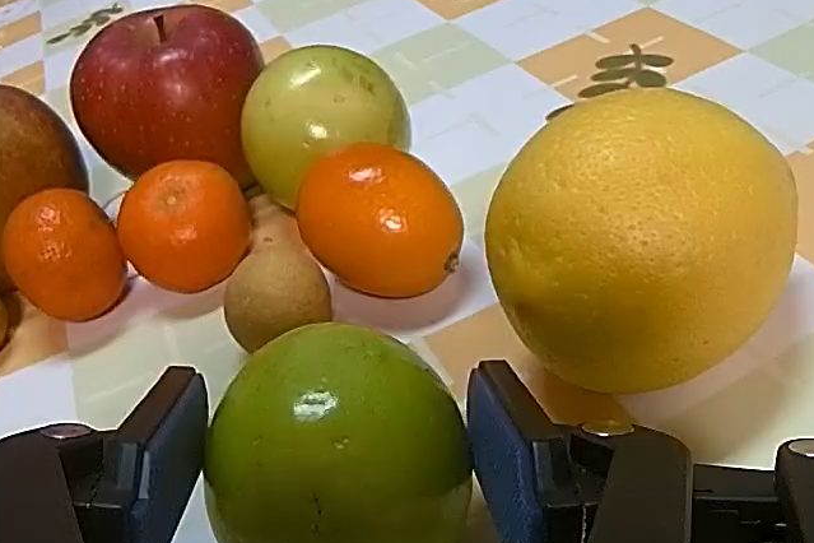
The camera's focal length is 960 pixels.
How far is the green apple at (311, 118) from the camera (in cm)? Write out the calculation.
Physical span: about 4.7 cm
Opposite edges: (245, 153), (388, 78)
Span in pixels = sqrt((388 - 245)^2 + (153 - 78)^2) = 161 px
Distance from the camera = focal length * physical span / span in pixels = 960 * 4.7 / 161 = 28.0 cm
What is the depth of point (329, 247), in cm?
23.7
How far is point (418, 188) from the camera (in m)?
0.234
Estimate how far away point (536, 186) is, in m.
0.175
